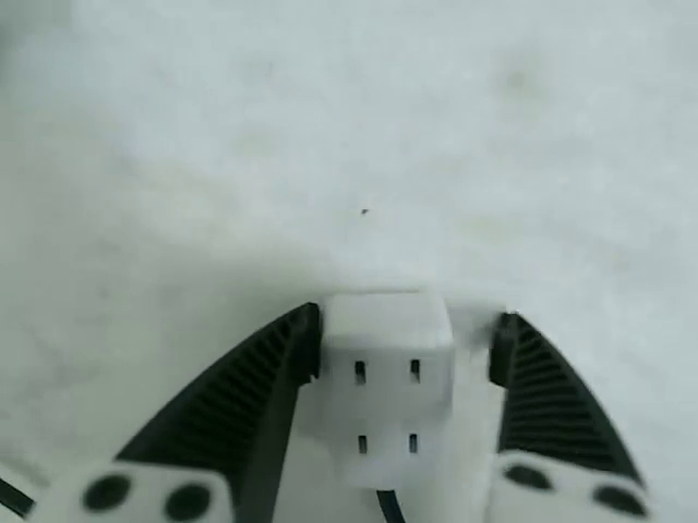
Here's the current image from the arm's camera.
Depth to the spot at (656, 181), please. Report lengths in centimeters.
12 cm
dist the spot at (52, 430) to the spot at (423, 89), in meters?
0.15 m
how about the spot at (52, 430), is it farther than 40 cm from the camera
No
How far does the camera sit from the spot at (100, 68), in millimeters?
116 mm
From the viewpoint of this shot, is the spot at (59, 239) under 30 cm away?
Yes
